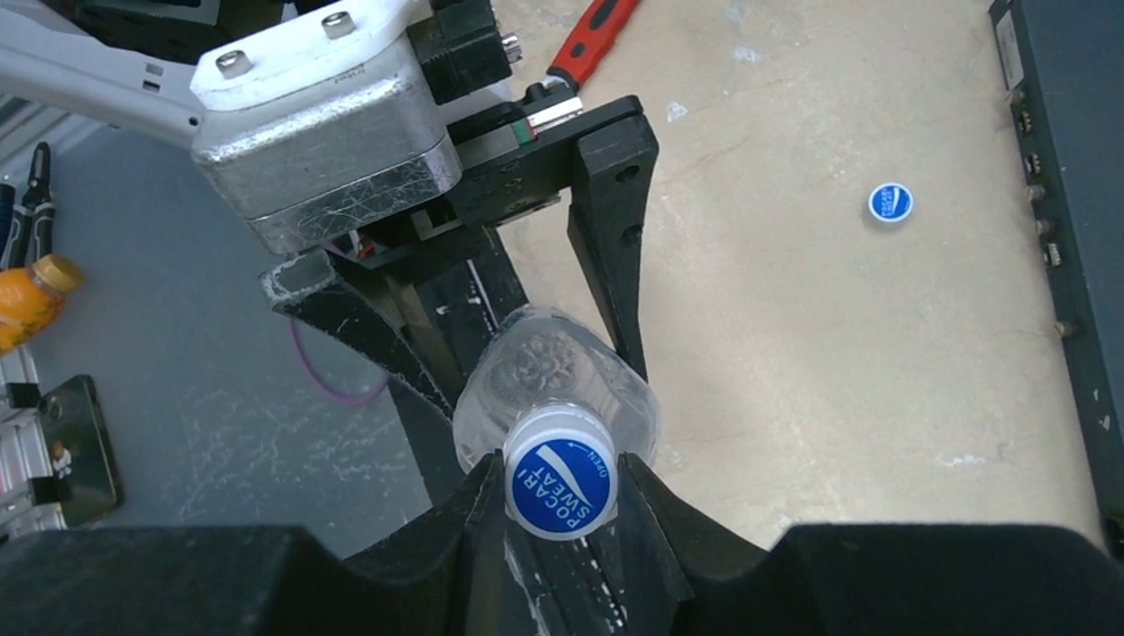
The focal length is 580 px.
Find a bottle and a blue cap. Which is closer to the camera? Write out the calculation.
Bottle: at (36, 285), depth ≈ 59.6 cm
Blue cap: at (891, 198), depth ≈ 40.7 cm
Comparison: 40.7 < 59.6
Closer to the camera: blue cap
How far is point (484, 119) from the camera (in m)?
0.158
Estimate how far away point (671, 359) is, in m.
0.454
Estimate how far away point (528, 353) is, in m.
0.191
